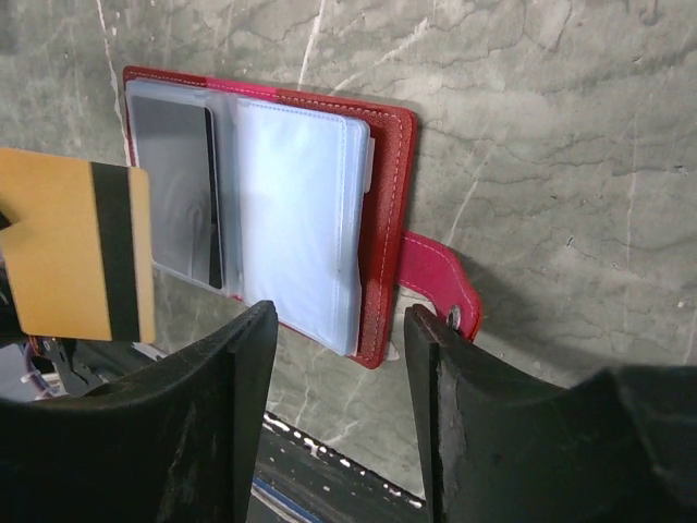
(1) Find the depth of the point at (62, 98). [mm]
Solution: 257 mm
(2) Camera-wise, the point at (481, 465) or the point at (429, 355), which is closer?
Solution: The point at (481, 465)
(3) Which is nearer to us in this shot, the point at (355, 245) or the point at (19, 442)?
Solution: The point at (19, 442)
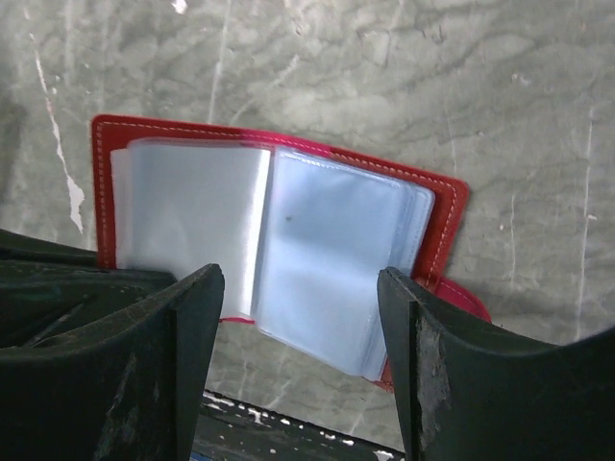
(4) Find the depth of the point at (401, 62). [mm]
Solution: 142 mm
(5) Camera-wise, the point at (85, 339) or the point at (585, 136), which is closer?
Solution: The point at (85, 339)
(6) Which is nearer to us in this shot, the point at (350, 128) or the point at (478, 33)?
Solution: The point at (478, 33)
